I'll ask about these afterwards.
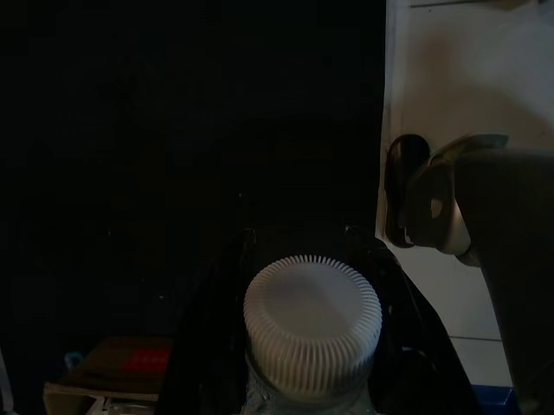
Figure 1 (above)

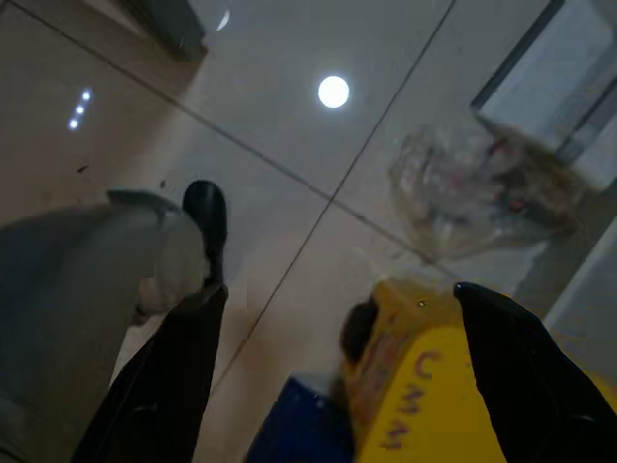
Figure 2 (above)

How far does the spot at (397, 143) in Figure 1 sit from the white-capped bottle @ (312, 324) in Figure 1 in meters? 0.560
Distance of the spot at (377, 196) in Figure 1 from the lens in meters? 0.584
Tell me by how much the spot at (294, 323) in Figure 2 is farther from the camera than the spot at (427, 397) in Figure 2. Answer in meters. 0.268
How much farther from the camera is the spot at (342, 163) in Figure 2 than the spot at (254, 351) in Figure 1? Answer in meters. 0.552
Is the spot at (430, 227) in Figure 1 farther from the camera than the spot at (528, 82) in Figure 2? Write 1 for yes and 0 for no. 0
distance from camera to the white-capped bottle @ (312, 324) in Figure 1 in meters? 0.062
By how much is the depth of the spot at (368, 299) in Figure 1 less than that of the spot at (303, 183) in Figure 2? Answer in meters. 0.554
